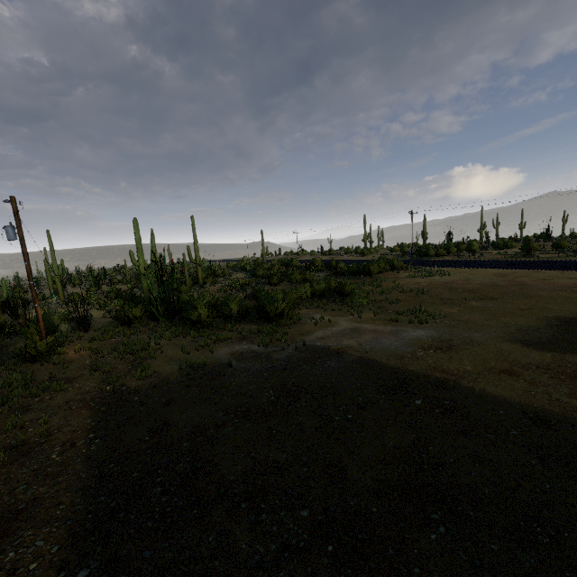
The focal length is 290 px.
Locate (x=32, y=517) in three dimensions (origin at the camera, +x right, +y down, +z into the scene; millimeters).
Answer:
(-4852, 4338, 5477)

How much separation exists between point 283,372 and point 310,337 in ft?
13.9

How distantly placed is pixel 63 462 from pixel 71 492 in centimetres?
145

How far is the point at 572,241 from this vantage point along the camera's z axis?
188ft

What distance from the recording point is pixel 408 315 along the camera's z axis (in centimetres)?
1695

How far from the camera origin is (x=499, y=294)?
1934cm

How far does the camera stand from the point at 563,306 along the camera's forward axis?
15.5 metres

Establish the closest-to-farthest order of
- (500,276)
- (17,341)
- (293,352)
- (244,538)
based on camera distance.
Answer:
(244,538), (293,352), (17,341), (500,276)

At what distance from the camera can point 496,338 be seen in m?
11.8

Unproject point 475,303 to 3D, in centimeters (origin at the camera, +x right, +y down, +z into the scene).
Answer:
(1156, 92, 1783)

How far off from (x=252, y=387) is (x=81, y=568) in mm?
5813

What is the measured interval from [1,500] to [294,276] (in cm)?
2804

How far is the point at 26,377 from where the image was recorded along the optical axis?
39.1ft

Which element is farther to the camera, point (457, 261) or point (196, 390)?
point (457, 261)

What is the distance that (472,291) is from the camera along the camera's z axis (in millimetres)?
20875

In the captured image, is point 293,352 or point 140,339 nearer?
point 293,352

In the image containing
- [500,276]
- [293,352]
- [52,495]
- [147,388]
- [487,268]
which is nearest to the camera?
[52,495]

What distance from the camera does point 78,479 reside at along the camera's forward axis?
630cm

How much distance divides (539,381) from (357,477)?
6.72 meters

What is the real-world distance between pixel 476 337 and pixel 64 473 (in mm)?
14354

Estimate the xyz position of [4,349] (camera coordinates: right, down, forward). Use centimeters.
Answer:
(-1622, 347, 1645)

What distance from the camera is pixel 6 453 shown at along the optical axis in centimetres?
705

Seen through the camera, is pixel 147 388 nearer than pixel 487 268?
Yes
